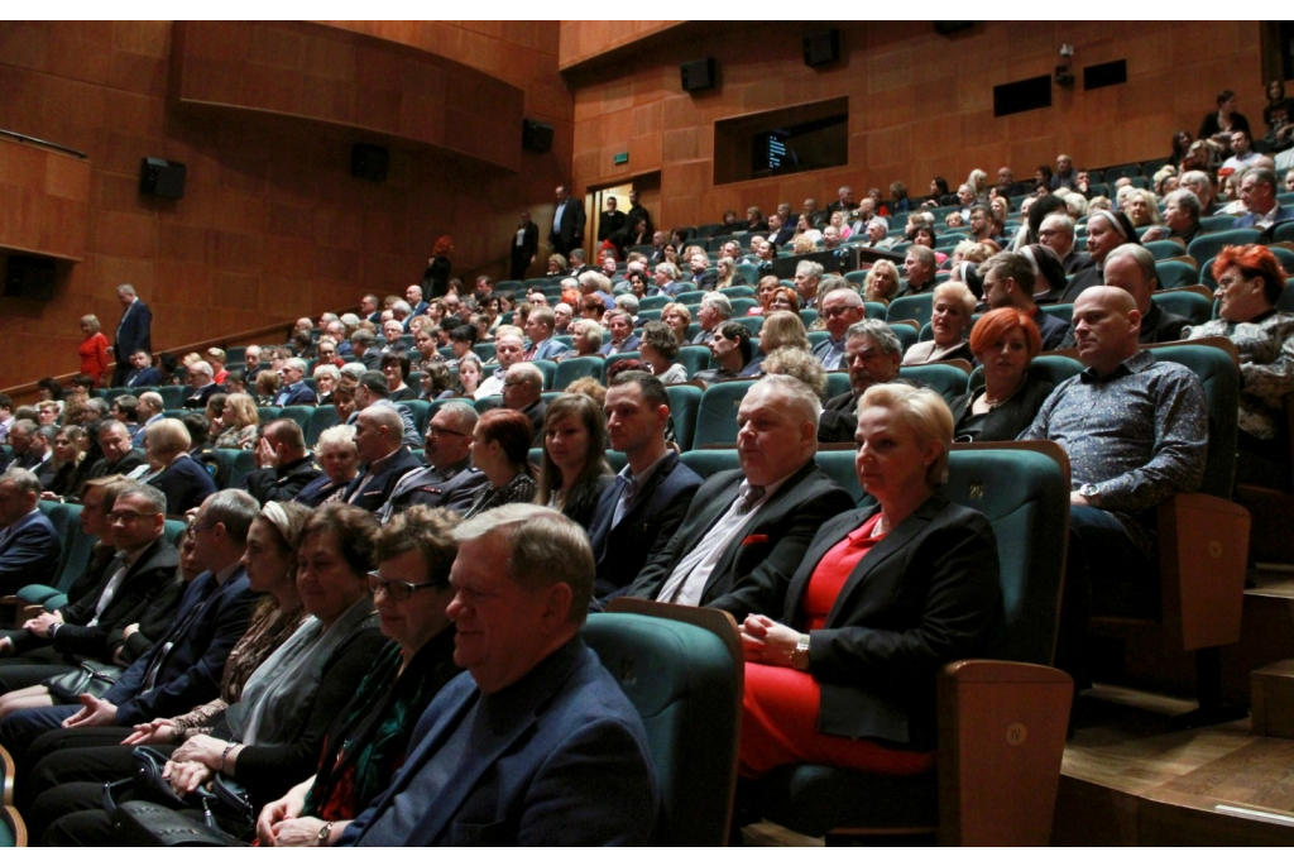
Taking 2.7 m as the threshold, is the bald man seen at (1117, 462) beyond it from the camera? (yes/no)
Yes.
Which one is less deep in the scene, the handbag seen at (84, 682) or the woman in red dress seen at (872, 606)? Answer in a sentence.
Weighing the handbag seen at (84, 682) against the woman in red dress seen at (872, 606) for camera distance, the nearer is the woman in red dress.
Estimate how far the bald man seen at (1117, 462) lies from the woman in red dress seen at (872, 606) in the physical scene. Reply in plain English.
Straight-line distance, the woman in red dress seen at (872, 606) to the bald man seen at (1117, 462): 1.09 m.
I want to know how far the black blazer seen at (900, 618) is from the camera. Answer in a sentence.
The black blazer seen at (900, 618) lies at roughly 3.28 m from the camera.
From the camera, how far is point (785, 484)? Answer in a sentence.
Along the camera's viewing axis, point (785, 484) is 3.78 m out.
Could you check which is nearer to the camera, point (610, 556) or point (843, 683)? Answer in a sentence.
Of point (843, 683) and point (610, 556), the one nearer the lens is point (843, 683).
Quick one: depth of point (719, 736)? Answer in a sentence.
From the viewpoint of this photo, point (719, 736) is 2.80 m away.
